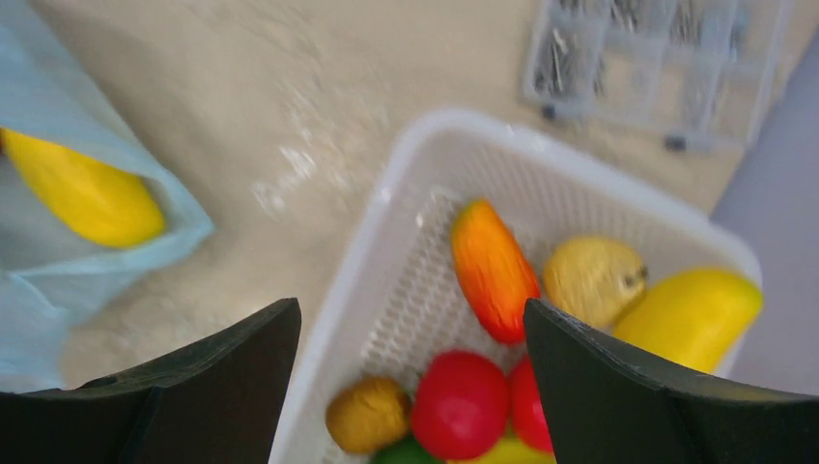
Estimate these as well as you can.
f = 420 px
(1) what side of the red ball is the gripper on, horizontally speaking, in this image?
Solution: left
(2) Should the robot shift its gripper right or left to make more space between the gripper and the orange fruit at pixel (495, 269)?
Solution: left
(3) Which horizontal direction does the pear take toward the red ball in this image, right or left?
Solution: left
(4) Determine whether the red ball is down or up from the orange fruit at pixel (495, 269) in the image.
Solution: down
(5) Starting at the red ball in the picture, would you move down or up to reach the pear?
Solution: up
